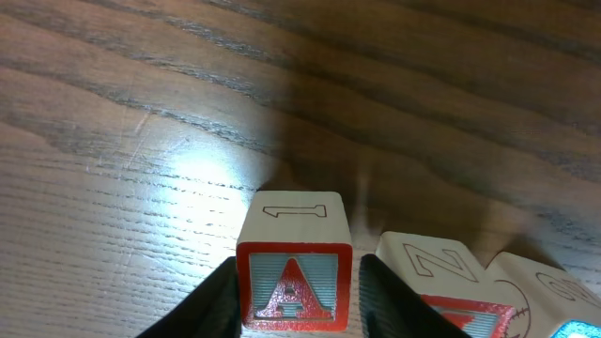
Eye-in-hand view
If the block at (295, 247) were moved to the other side of the cube at (558, 305), which way would it travel in the picture, left or right? Format: JSON
Answer:
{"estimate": "right"}
Keeping the block at (295, 247) visible while masking the cube at (558, 305), from which side of the image should a card slide in: left or right? Format: JSON
Answer:
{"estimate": "right"}
A scanner reads this picture one horizontal line at a time, beginning with the bottom line. Which of the cube at (558, 305) or the block at (295, 247) does it reach first? Format: JSON
Answer:
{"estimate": "the cube"}
